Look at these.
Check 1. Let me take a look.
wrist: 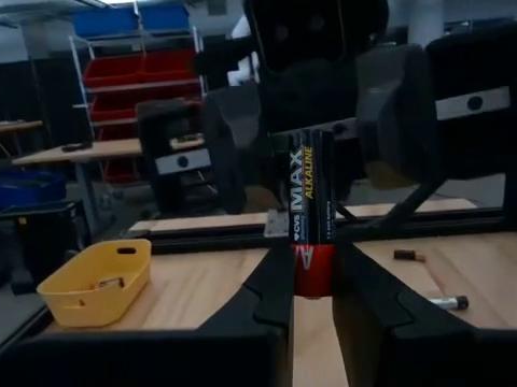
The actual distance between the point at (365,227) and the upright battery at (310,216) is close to 1.8 feet.
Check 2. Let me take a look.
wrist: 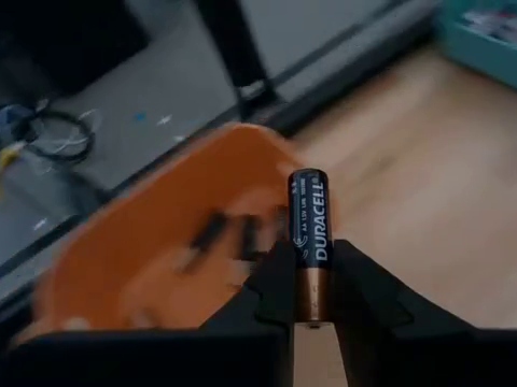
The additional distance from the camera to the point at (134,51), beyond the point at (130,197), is 5.9 feet.
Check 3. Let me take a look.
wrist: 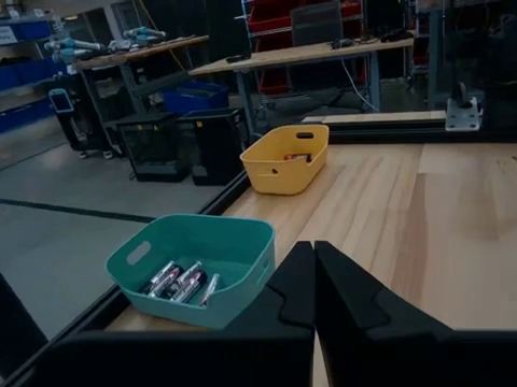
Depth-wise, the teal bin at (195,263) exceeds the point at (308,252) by 0.9 feet.
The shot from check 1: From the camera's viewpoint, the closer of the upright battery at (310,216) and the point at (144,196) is the upright battery at (310,216).
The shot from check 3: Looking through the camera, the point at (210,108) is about 11.2 feet away.
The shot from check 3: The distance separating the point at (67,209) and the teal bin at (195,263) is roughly 9.3 feet.
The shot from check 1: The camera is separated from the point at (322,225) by 0.3 feet.
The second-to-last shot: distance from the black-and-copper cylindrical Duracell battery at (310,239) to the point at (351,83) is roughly 0.7 feet
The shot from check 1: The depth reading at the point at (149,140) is 0.6 feet.
